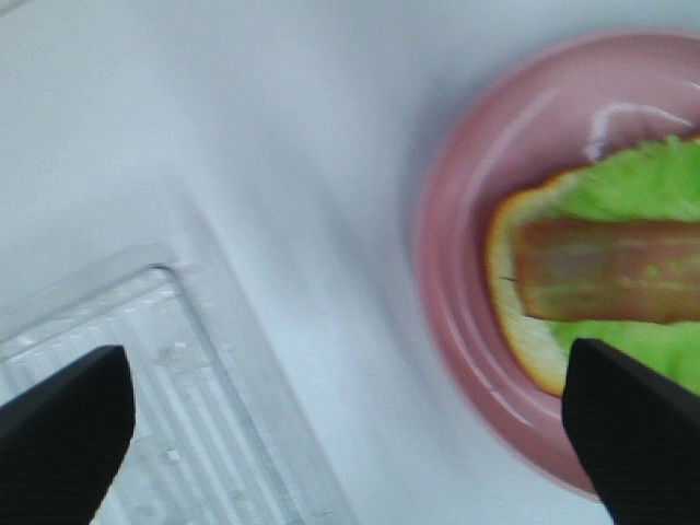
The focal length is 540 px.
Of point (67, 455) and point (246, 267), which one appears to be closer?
point (67, 455)

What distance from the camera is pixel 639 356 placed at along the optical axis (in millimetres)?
241

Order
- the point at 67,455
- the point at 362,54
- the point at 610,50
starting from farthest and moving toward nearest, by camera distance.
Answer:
the point at 362,54 → the point at 610,50 → the point at 67,455

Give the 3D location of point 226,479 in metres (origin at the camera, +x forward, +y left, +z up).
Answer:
(0.281, 0.063, -0.125)

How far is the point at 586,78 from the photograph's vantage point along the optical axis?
249 mm

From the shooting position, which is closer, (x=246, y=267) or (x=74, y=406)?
(x=74, y=406)

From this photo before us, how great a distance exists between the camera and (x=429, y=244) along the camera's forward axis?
0.835 feet

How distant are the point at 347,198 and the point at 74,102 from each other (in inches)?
5.78

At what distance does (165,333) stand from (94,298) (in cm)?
4.1

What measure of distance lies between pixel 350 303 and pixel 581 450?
6.58 inches

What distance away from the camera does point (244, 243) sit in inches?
10.87

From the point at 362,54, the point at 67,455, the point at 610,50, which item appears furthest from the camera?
the point at 362,54

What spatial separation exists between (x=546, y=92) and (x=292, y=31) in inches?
4.94

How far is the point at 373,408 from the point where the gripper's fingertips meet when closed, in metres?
0.165

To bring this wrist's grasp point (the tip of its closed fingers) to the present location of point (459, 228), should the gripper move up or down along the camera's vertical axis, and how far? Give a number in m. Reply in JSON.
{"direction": "up", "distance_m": 0.037}

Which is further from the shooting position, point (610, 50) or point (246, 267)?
point (246, 267)

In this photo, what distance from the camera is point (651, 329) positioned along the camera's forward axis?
240mm

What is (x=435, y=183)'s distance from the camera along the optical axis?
0.826 feet

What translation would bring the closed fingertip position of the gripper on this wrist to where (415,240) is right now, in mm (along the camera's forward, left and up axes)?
(125, -31, 31)

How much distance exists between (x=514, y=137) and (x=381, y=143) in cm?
6.4

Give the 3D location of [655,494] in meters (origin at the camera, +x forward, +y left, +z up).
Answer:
(0.091, -0.051, -0.043)

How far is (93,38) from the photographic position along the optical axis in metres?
0.274

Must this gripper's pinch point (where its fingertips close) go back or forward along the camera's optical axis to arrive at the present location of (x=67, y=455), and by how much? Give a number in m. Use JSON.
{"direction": "back", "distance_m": 0.026}

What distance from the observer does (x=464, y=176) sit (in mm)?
260

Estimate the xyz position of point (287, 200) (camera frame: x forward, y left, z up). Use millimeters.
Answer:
(274, 31, 19)

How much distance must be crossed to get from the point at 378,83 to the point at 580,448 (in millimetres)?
198

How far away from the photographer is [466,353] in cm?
25.5
